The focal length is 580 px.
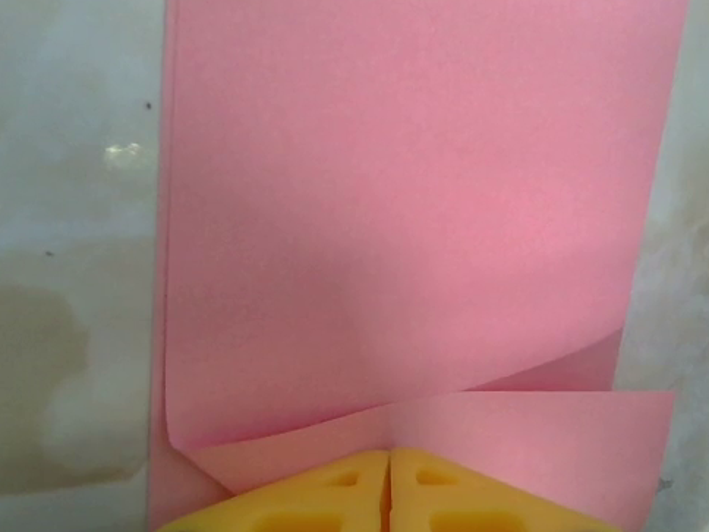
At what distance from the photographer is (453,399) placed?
3.86 inches

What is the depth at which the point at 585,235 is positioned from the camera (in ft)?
0.359

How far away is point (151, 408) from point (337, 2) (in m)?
0.055

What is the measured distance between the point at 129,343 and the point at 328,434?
32mm

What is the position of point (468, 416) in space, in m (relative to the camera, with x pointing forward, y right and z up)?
(0.101, 0.020, -0.027)

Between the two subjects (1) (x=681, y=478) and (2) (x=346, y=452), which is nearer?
(2) (x=346, y=452)

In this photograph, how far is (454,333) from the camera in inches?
3.78

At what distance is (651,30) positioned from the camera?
10.8 cm

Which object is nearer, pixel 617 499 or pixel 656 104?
pixel 656 104

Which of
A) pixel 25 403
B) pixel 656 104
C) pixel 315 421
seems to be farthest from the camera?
pixel 656 104

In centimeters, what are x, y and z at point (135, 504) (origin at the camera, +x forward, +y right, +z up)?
(7.2, -2.7, -2.9)

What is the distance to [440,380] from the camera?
96 millimetres

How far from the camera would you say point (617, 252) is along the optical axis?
0.383 ft

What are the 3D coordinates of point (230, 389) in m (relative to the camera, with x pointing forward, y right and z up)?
(0.075, -0.016, -0.016)

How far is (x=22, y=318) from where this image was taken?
0.061m

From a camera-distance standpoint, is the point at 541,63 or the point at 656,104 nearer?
the point at 541,63

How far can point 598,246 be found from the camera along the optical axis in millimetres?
113

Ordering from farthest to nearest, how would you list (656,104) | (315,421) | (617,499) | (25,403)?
1. (617,499)
2. (656,104)
3. (315,421)
4. (25,403)

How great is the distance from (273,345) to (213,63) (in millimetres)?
36

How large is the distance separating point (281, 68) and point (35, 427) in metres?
0.049

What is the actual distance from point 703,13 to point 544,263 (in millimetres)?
65

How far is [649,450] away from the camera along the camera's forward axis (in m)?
0.143
